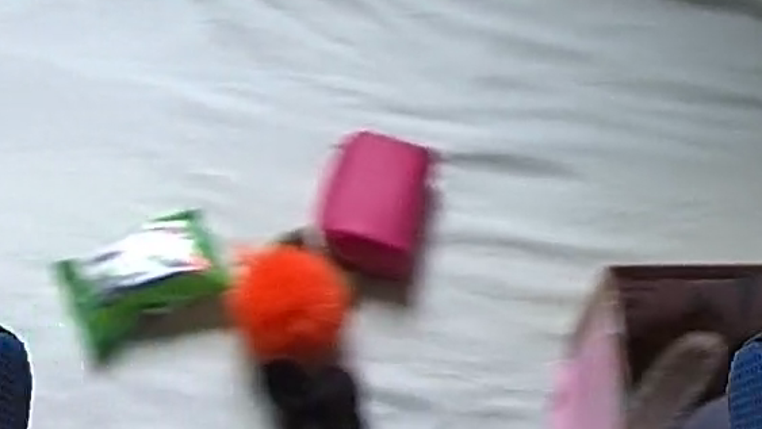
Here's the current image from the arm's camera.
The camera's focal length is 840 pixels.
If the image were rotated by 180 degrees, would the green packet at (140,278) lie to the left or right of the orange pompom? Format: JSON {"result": "right"}
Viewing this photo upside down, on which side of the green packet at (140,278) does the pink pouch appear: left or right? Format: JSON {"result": "left"}
